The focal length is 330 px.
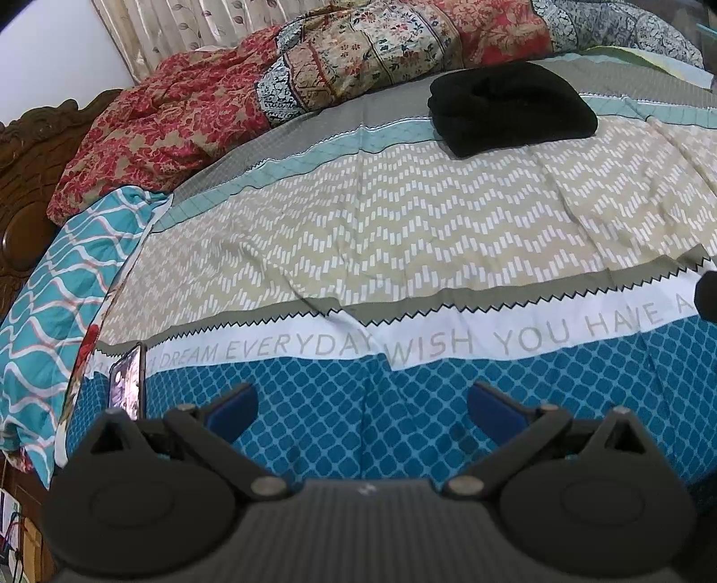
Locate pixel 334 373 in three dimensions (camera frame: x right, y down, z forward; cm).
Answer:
(-2.3, 4.4, 22.9)

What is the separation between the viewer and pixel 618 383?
15.3cm

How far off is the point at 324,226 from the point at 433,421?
0.224m

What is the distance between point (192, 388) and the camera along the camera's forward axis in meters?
0.260

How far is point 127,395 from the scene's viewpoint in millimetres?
296

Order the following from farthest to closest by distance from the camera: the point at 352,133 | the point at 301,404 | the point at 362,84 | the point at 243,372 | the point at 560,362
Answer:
the point at 362,84 → the point at 352,133 → the point at 243,372 → the point at 301,404 → the point at 560,362

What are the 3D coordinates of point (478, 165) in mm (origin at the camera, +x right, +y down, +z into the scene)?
(124, -160, 333)

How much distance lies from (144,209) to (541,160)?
0.754 m

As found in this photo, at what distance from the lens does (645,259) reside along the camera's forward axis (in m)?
0.193

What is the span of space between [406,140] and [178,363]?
0.389 meters

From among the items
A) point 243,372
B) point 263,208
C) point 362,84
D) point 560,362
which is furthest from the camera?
point 362,84

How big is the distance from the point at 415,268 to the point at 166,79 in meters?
1.063

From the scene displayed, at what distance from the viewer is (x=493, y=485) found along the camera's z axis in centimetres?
5.9

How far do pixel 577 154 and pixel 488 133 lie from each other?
0.355 feet

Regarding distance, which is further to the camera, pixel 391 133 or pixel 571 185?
pixel 391 133

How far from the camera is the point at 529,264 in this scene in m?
0.237

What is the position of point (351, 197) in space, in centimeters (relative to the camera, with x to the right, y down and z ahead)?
(-1.8, -12.5, 36.0)

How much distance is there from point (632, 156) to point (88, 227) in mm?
938

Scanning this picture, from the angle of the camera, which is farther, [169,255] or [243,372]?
[169,255]

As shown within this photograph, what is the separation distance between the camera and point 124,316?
0.408 m

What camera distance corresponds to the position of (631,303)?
18.2 cm

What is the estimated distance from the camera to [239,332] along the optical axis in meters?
0.283

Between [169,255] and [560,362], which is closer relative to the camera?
[560,362]
